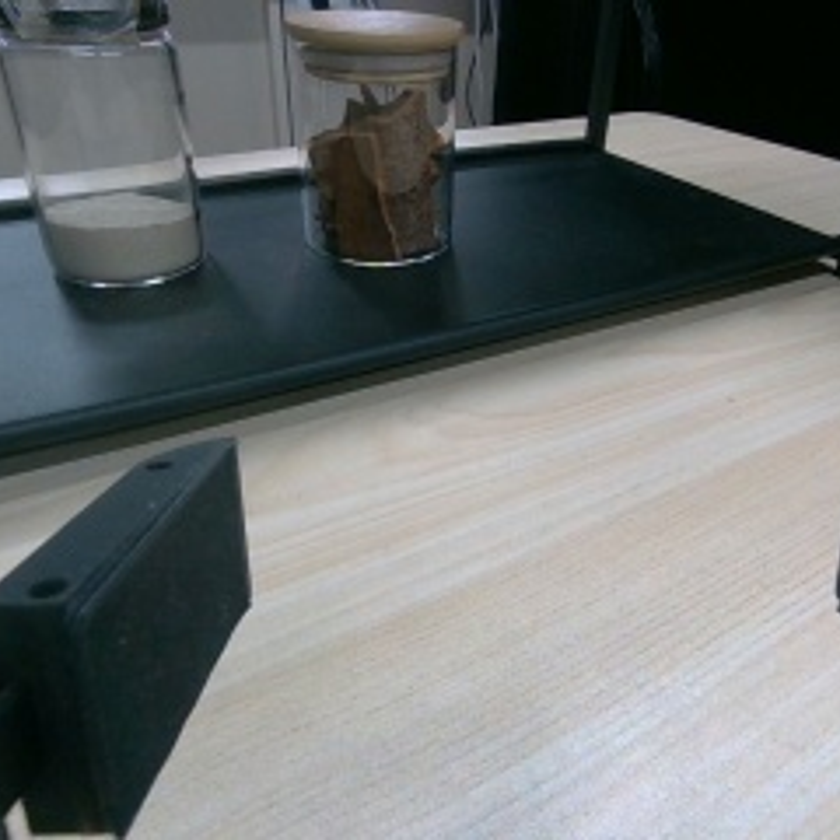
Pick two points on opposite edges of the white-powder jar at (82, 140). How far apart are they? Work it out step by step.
Physical span ≈ 5.3 cm
Endpoints: (25, 152), (182, 120)
Apparent span = √((182 − 25)² + (152 − 120)²) = 160 px
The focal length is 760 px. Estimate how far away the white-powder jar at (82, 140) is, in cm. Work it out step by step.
Depth = focal length × physical span ÷ apparent span = 760 × 5.3 ÷ 160 = 25.2 cm
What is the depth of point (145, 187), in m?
0.267
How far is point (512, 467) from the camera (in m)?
0.218
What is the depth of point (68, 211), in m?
0.264
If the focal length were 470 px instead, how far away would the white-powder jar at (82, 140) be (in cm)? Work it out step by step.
Depth = focal length × physical span ÷ apparent span = 470 × 5.3 ÷ 160 = 15.6 cm
